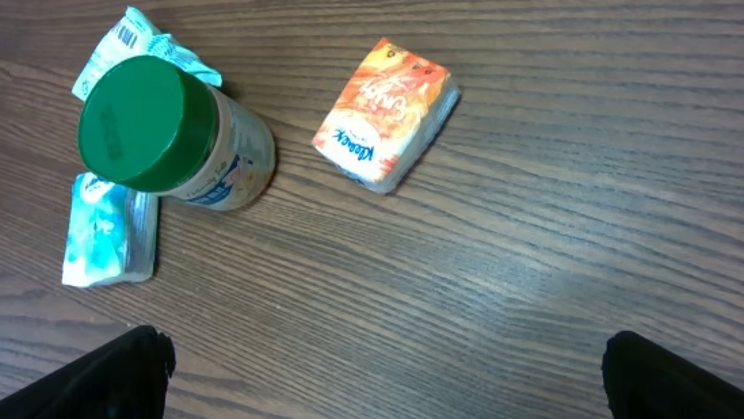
The along-axis distance from the fingertips to the jar works out to 0.122 m.
Centering the tool tip on the jar calls for a sideways translation of 0.105 m left.
